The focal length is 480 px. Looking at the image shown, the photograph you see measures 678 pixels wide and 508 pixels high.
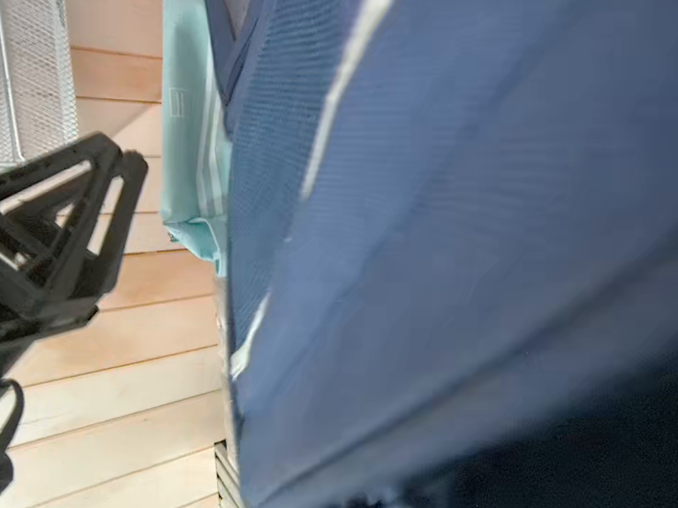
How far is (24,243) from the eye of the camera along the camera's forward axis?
0.262 m

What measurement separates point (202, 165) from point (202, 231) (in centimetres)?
5.7

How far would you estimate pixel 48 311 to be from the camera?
25.9cm

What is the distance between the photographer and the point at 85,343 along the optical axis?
2.177 ft

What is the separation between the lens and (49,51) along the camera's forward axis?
0.564 m

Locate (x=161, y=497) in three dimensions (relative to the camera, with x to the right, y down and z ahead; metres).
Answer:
(-0.240, 0.320, 0.729)

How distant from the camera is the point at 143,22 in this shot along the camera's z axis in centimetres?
66.2

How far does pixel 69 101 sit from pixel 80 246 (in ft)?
1.272

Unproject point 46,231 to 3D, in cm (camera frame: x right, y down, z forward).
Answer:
(-15.1, -1.2, 28.5)

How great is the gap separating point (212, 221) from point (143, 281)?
0.890 ft

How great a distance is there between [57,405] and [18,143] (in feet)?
0.975

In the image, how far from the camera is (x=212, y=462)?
761 mm

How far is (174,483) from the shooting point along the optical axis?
2.417ft

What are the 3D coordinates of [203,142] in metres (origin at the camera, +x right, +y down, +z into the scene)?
(-0.119, -0.096, 0.460)

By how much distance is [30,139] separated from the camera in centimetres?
56.5

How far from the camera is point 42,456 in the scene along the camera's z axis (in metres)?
0.651
